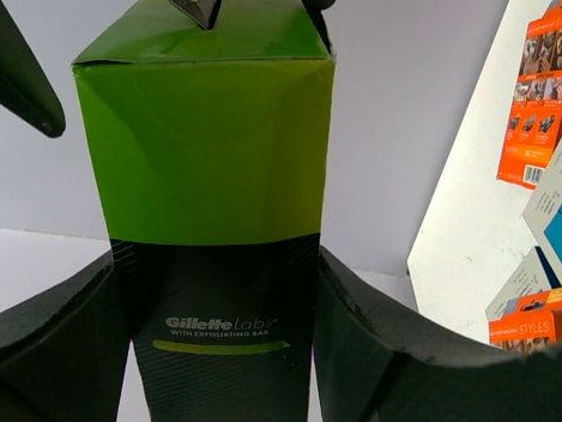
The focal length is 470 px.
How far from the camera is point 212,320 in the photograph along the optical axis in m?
0.124

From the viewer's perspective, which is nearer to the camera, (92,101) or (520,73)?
(92,101)

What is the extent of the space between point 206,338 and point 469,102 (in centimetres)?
69.7

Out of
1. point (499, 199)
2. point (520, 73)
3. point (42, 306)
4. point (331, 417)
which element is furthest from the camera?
point (499, 199)

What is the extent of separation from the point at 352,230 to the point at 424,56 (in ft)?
1.119

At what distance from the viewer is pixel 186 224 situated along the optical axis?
0.356ft

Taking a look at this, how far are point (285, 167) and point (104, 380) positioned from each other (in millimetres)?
64

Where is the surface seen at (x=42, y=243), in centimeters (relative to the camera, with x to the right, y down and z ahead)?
(-47.1, 6.6, 89.6)

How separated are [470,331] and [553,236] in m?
0.246

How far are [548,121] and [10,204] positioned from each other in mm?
884

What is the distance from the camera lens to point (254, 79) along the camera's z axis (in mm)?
92

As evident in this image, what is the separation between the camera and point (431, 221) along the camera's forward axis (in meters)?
0.827

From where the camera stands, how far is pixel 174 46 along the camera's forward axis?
9.7cm

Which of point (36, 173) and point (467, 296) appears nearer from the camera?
point (467, 296)

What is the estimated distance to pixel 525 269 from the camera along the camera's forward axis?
46.0cm

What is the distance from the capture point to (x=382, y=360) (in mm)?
70

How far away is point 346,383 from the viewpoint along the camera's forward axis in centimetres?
9.4

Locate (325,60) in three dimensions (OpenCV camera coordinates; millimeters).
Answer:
(9, -30, 93)

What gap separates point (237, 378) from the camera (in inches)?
5.36

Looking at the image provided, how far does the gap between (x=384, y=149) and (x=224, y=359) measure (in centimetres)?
69.3

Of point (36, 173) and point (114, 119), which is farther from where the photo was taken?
point (36, 173)

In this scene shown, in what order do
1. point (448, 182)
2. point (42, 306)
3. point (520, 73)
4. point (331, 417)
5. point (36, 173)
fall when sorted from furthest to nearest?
point (36, 173)
point (448, 182)
point (520, 73)
point (331, 417)
point (42, 306)

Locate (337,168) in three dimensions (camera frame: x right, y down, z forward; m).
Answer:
(0.094, -0.073, 0.811)
